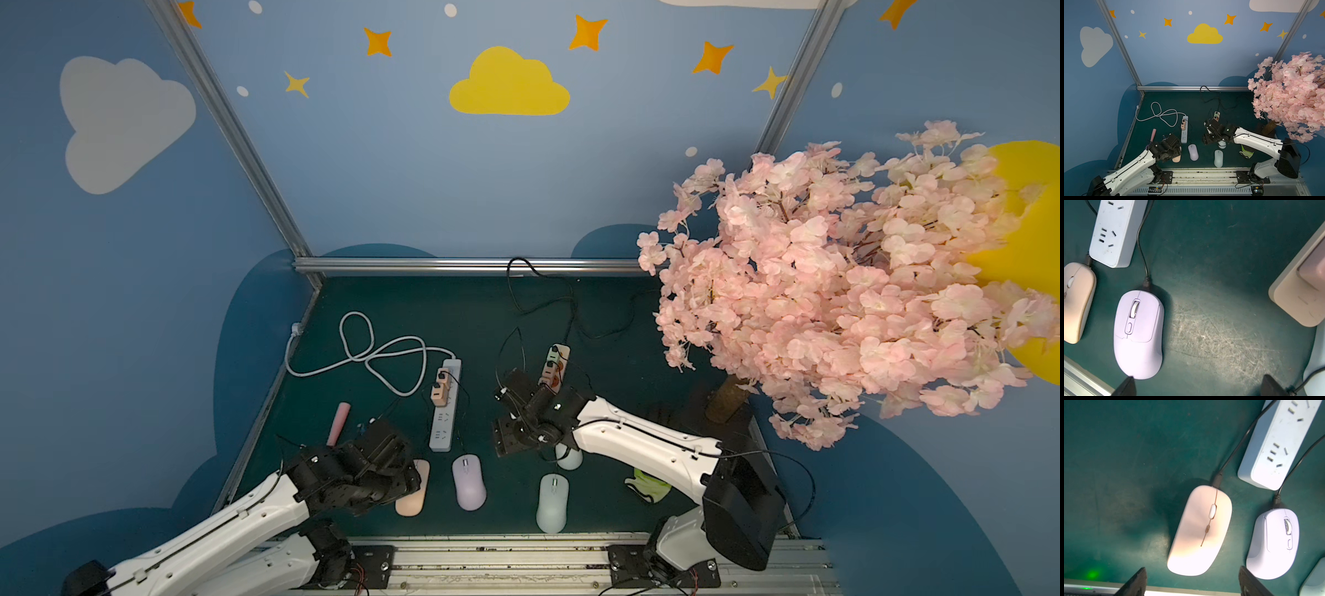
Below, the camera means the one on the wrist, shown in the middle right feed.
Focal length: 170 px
The fingertips will meet the beige power strip at 1292,299 after a gripper-frame move of 0.084 m right, 0.013 m up and 0.075 m forward.
